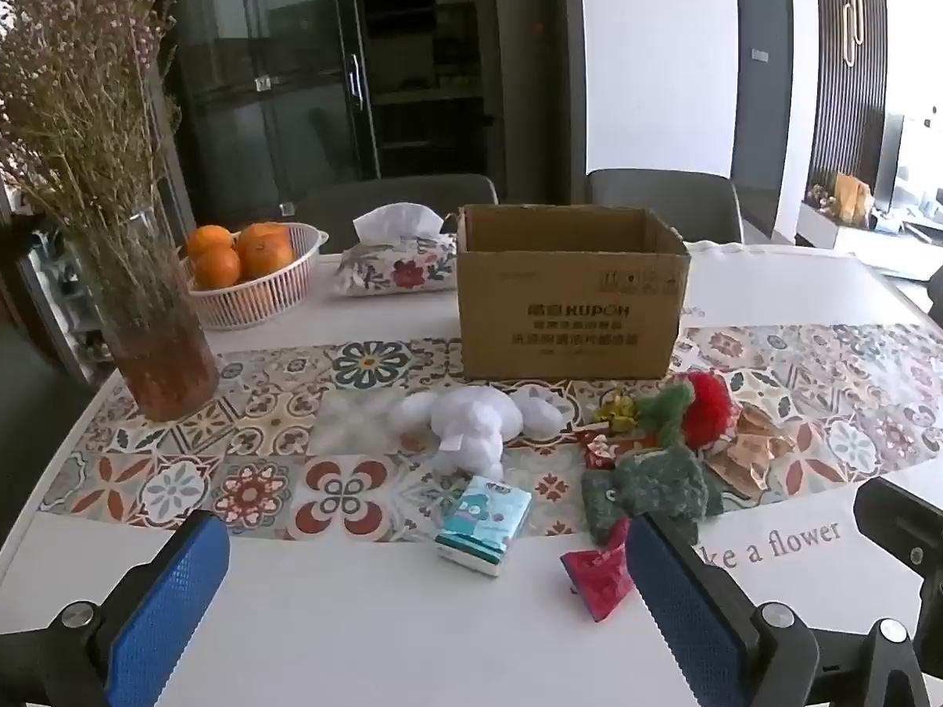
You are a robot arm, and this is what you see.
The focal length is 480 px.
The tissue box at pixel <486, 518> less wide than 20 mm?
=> No.
